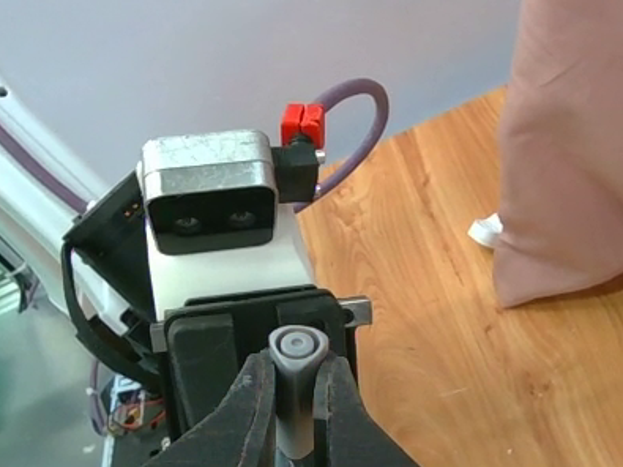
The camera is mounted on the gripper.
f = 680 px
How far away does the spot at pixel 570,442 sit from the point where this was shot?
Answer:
It's roughly 461mm from the lens.
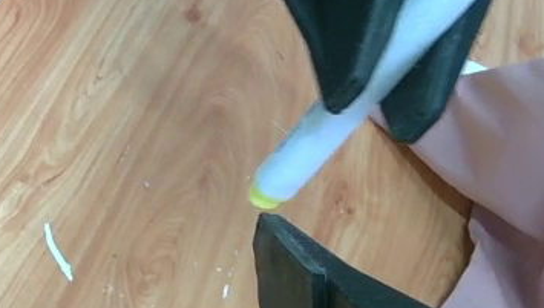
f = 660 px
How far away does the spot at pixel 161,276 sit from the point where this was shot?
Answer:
It's roughly 375mm from the lens.
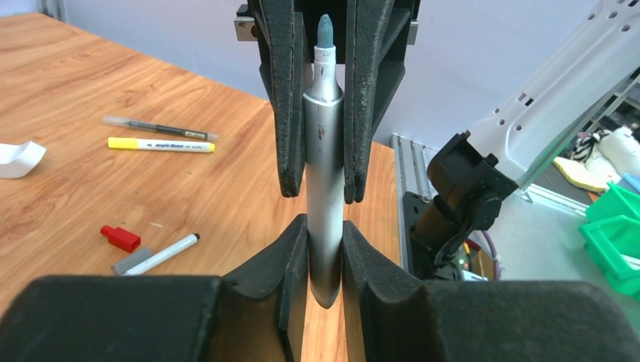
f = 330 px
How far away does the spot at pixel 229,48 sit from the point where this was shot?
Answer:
It's roughly 640mm from the lens.
